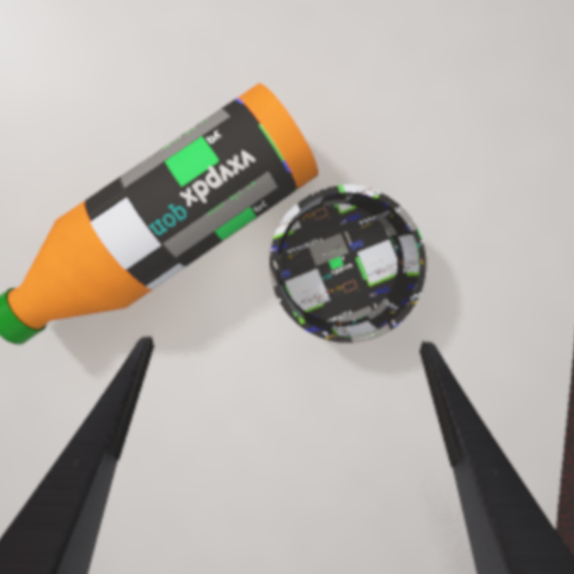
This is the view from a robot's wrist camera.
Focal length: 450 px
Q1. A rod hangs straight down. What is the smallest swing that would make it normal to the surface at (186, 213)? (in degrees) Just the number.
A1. 22

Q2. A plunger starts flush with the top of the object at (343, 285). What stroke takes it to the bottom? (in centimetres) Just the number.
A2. 3.2

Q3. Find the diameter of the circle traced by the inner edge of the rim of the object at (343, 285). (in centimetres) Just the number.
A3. 8.2

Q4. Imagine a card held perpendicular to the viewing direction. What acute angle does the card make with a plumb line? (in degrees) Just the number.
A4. 85

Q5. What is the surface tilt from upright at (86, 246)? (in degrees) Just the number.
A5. 84

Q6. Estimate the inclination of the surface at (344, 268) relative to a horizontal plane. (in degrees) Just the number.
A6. 0

